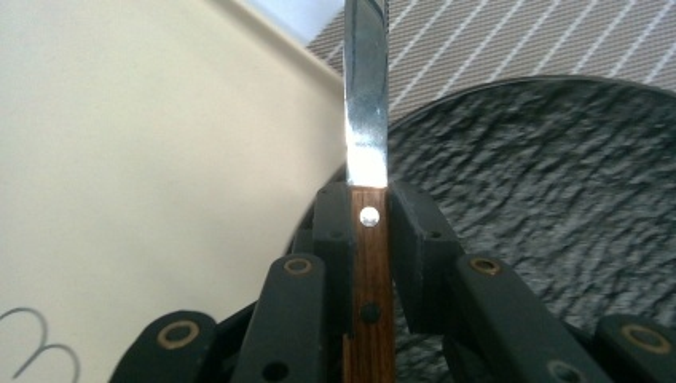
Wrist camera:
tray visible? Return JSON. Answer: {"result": true}
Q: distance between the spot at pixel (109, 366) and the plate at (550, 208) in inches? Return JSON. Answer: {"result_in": 7.3}
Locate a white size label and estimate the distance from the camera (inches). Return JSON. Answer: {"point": null, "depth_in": null}
